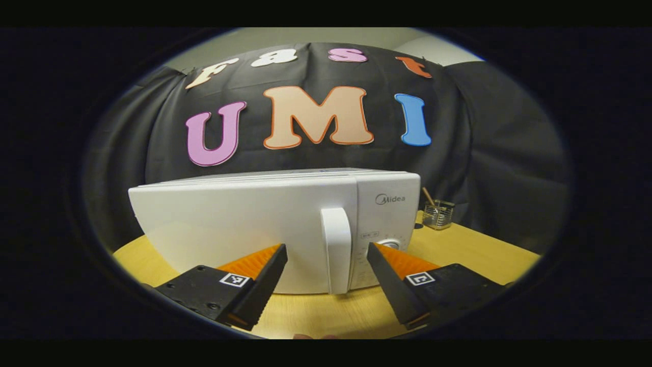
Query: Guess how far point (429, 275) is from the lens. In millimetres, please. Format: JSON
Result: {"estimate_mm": 67}
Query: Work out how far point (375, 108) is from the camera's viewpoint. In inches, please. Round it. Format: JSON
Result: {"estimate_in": 21}
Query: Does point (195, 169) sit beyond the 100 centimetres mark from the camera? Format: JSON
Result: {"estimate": false}
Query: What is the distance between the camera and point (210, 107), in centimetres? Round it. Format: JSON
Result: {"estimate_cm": 45}
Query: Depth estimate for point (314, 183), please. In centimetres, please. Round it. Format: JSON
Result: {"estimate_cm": 14}
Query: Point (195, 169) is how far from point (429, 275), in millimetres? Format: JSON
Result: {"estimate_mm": 706}
